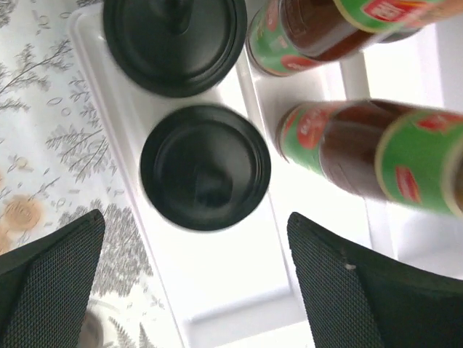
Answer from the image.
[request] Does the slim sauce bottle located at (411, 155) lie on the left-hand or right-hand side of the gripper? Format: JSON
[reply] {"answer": "right"}
